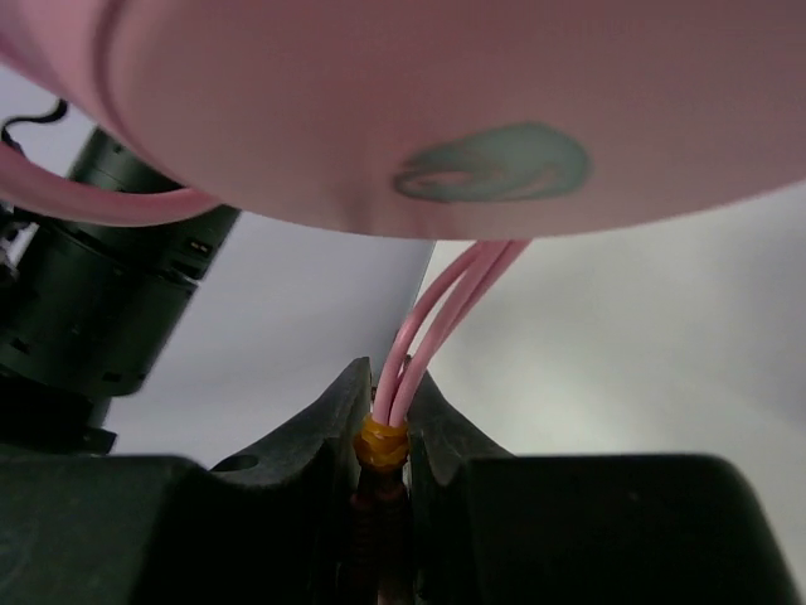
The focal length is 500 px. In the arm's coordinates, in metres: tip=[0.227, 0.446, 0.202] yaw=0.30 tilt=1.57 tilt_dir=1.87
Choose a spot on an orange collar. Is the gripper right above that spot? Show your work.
Orange collar: at (383, 444)
Going straight down, the gripper lands at: (750, 466)
Error right in the image ≈ 0.030 m, ignoring height (the point only appears left of the landing spot because of the viewpoint)
Error up in the image ≈ -0.039 m, ignoring height (the point only appears above the landing spot because of the viewpoint)
Image right, in the arm's axes = (cos(yaw), sin(yaw)) = (cos(0.30), sin(0.30)) = (0.955, 0.296)
Image up, in the arm's axes = (-sin(yaw), cos(yaw)) = (-0.296, 0.955)
Move = error right × image right + error up × image up = 0.030 × (0.955, 0.296) + (-0.039) × (-0.296, 0.955) = (0.040, -0.028) m
Target = tip + move = (0.227, 0.446) + (0.040, -0.028) = (0.267, 0.418) m
Length of the move = √(0.040² + (-0.028)²) = 0.049 m
Lined up (within 0.02 m)? 0.049 ≥ 0.02, so no
